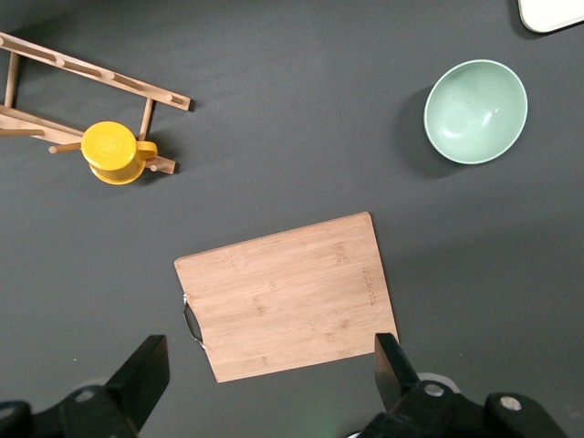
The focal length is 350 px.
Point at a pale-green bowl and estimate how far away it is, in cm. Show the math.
Pixel: (475, 111)
Edges: (475, 60), (475, 163)
Apparent size = 163 − 60 = 103 px
True size ≈ 13.6 cm
Distance = focal length × true size / apparent size = 350 × 13.6 / 103 = 46.2 cm
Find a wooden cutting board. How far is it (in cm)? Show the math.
Pixel: (295, 298)
Edges: (199, 323), (384, 278)
Apparent size = √((384 − 199)² + (323 − 278)²) = 190 px
True size ≈ 32.4 cm
Distance = focal length × true size / apparent size = 350 × 32.4 / 190 = 59.7 cm
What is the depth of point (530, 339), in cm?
59.1
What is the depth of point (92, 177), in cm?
57.8
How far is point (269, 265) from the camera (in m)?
0.58
